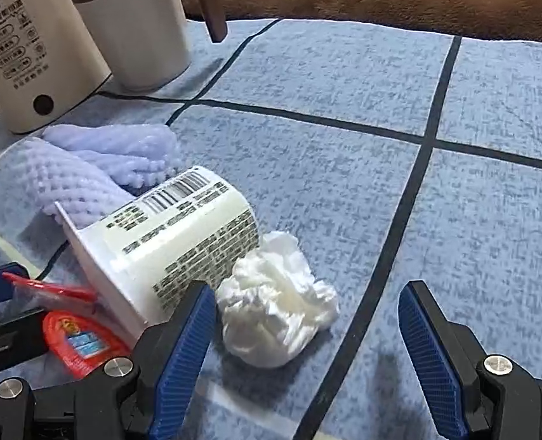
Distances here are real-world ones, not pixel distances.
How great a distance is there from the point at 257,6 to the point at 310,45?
8.72 inches

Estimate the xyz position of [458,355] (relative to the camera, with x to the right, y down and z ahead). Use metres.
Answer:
(0.042, 0.032, 0.078)

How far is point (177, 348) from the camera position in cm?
8.9

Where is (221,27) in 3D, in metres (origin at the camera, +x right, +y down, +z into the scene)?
(-0.039, -0.143, 0.267)

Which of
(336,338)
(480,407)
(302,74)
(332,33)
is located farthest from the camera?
(332,33)

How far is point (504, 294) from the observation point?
133 millimetres

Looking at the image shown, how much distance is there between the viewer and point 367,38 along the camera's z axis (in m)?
0.268

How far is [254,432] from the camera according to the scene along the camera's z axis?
0.125 m

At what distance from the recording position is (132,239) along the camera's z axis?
12.4 centimetres

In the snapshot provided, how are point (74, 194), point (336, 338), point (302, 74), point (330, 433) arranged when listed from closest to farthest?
point (330, 433) < point (336, 338) < point (74, 194) < point (302, 74)

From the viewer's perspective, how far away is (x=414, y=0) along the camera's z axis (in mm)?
361

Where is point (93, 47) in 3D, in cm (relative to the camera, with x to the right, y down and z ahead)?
(-17.0, -15.8, 31.4)

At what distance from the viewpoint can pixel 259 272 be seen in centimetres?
12.7

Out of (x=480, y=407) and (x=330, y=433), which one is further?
(x=330, y=433)

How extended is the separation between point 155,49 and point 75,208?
162mm

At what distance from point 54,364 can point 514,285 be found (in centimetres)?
20.6

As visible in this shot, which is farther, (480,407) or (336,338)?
(336,338)

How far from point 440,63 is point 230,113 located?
146 millimetres

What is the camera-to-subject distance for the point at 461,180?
172 mm

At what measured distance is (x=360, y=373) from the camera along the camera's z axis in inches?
5.12

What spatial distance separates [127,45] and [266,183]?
169 mm

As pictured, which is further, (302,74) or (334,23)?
(334,23)

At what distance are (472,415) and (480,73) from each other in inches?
8.92
